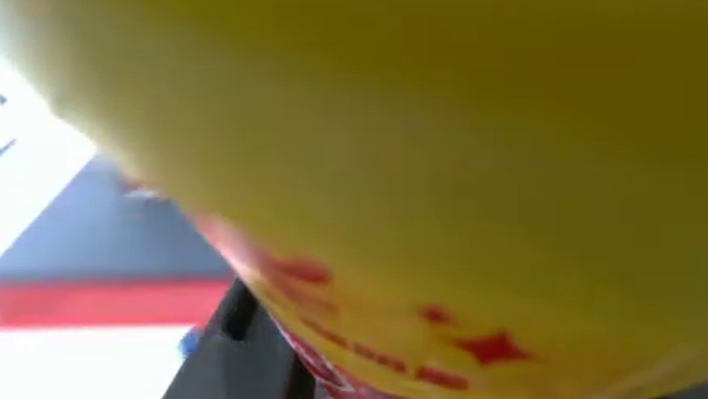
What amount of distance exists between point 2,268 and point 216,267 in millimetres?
178

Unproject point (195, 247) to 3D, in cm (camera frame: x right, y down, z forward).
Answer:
(-13.4, 4.2, 46.8)

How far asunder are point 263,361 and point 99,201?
50.2 cm

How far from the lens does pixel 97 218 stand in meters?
0.502

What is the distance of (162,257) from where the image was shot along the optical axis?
1.491 ft

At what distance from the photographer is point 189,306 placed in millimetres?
448

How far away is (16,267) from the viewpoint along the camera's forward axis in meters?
0.459

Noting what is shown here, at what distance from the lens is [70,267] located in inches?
17.83

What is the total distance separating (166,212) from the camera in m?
0.513

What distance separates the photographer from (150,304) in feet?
1.483

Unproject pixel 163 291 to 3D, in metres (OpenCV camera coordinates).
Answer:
(-0.154, 0.075, 0.446)

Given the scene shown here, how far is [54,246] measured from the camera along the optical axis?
0.474 meters

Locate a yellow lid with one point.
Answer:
[434,123]
